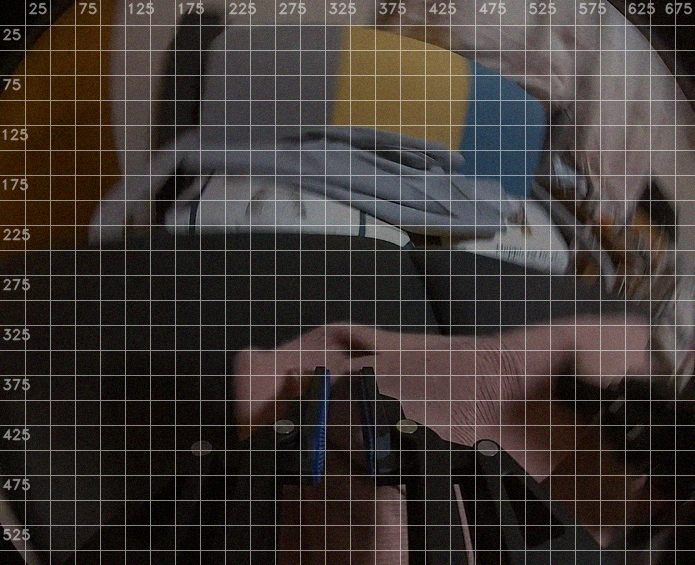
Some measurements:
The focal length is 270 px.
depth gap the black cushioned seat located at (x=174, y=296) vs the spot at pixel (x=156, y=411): 6.2cm.
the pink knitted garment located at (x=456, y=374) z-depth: 12.8cm.
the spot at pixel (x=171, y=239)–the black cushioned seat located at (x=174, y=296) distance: 8.7cm.
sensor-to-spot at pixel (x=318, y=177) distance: 49.0cm.
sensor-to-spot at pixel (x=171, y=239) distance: 23.6cm.
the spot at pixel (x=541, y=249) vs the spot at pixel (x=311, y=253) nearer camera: The spot at pixel (x=311, y=253).
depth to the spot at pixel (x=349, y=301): 21.5cm.
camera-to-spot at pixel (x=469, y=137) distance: 62.6cm.
